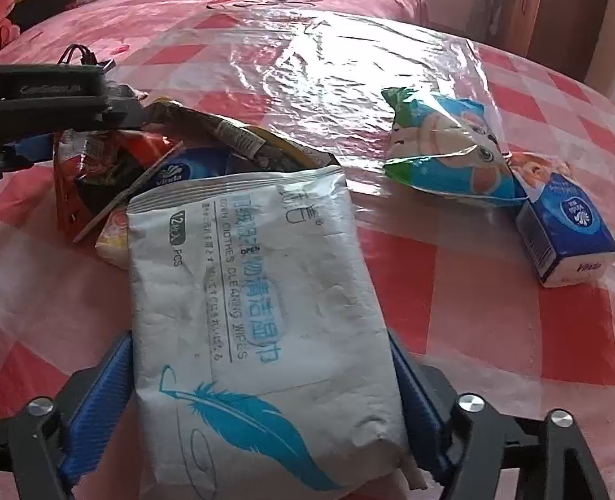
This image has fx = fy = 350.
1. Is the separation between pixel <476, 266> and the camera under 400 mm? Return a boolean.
True
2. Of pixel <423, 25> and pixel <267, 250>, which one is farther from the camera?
Pixel <423, 25>.
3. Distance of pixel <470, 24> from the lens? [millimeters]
Approx. 1857 mm.
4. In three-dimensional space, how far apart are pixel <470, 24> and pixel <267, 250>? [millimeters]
Approx. 2617 mm.
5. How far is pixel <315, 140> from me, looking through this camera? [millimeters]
Approx. 202 mm.
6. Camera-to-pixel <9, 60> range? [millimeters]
Approx. 760 mm.
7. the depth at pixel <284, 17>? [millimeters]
Approx. 368 mm.
